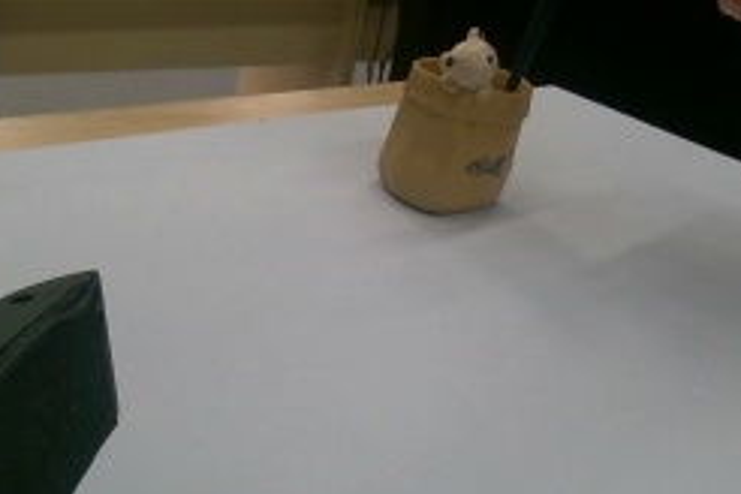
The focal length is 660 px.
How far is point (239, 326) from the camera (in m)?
0.276
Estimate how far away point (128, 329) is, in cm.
26.2
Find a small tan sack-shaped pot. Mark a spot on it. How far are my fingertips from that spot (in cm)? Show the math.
Where the fingertips would meet: pixel (425, 298), depth: about 11.2 cm
Small tan sack-shaped pot: pixel (444, 164), depth: about 38.1 cm
Forward = object depth - fingertip depth = 38.1 - 11.2 = 26.9 cm
Right of the fingertips: about 3.5 cm
Down from the fingertips: about -7.3 cm
Total distance = sqrt(forward^2 + right^2 + down^2) = sqrt(26.9^2 + 3.5^2 + (-7.3)^2) = 28.1 cm
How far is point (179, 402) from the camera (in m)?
0.233
